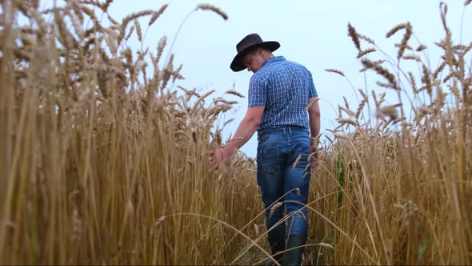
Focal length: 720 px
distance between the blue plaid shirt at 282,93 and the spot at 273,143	1.1 ft.
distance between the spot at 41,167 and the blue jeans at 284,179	7.9 ft.
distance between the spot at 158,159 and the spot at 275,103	5.3 ft.
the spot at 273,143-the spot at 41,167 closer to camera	The spot at 41,167.
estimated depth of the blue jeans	16.4 ft.
